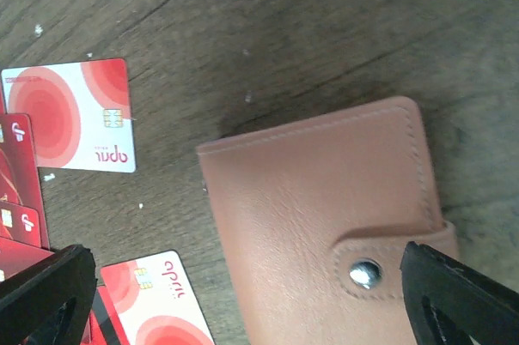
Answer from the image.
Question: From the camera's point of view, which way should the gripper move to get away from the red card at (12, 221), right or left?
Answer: Right

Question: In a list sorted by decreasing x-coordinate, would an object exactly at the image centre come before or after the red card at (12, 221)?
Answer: Before

